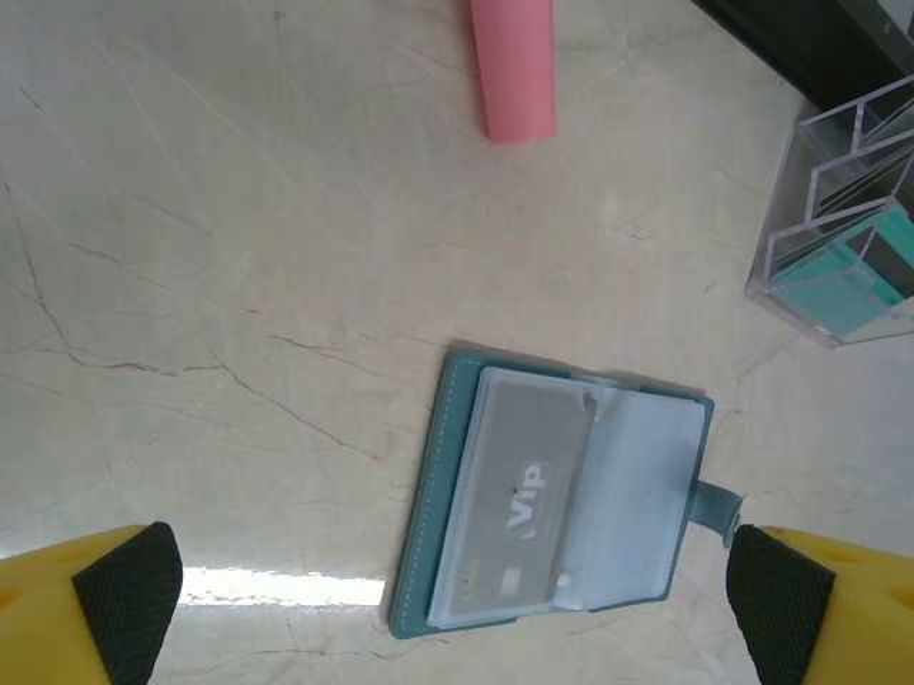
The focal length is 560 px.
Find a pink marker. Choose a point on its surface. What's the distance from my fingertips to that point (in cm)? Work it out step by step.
Where the fingertips would meet: pixel (453, 556), depth ≈ 9.3 cm
Pink marker: pixel (511, 29), depth ≈ 16.6 cm
Forward = object depth - fingertip depth = 16.6 - 9.3 = 7.3 cm
Right of the fingertips ≈ 1.8 cm
Down from the fingertips ≈ -12.9 cm
Distance = sqrt(forward^2 + right^2 + down^2) = sqrt(7.3^2 + 1.8^2 + (-12.9)^2) = 14.9 cm
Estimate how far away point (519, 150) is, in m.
0.199
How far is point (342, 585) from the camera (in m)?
0.187
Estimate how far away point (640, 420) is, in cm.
24.1
